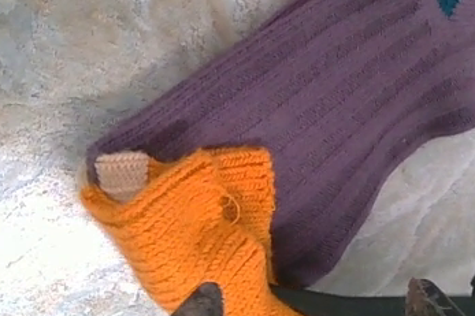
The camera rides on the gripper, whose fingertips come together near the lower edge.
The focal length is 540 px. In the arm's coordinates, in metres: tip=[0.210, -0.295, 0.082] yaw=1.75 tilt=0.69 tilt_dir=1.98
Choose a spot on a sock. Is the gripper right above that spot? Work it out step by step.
Sock: at (188, 231)
Spot straight below the gripper: (187, 208)
Offset right in the image: about -0.001 m
Offset up in the image: about -0.006 m
Image right, in the arm's axes = (cos(yaw), sin(yaw)) = (cos(1.75), sin(1.75)) = (-0.178, 0.984)
Image up, in the arm's axes = (-sin(yaw), cos(yaw)) = (-0.984, -0.178)
Move = offset right * image right + offset up * image up = -0.001 * (-0.178, 0.984) + (-0.006) * (-0.984, -0.178) = (0.006, 0.000) m
Target = tip + move = (0.210, -0.295) + (0.006, 0.000) = (0.216, -0.295) m
Length of the move = sqrt(0.006^2 + 0.000^2) = 0.006 m
Lined up (within 0.02 m)? 0.006 < 0.02, so yes
